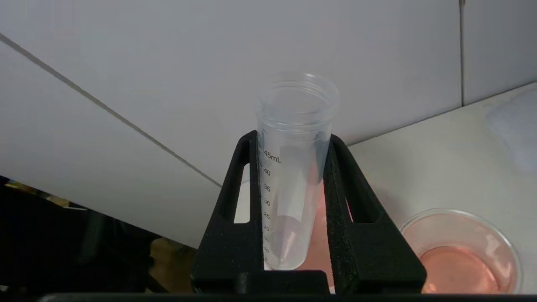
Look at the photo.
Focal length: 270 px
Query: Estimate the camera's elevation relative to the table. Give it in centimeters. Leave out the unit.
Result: 36.4
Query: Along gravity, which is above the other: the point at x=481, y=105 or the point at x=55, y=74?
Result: point at x=55, y=74
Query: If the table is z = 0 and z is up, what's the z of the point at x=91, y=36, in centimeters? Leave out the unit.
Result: 32.5
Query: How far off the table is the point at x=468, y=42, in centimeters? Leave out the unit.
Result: 10.3
